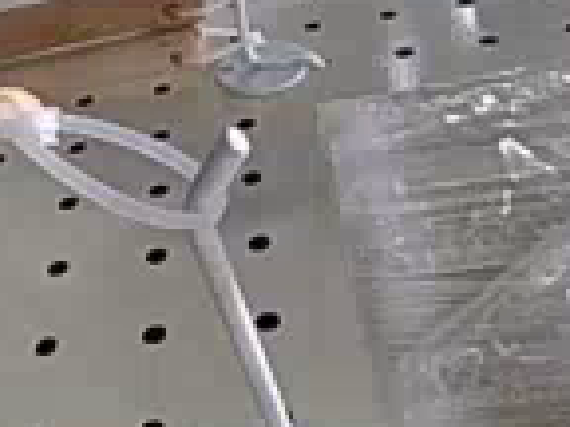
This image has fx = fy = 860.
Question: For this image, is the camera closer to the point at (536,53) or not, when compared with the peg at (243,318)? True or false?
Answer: false

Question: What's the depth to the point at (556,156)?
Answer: around 11.8 cm

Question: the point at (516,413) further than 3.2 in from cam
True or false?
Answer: true

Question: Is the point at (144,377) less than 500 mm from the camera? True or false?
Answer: true

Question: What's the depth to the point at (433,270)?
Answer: around 11.0 cm

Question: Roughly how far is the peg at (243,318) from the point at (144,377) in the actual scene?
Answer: around 8.7 cm

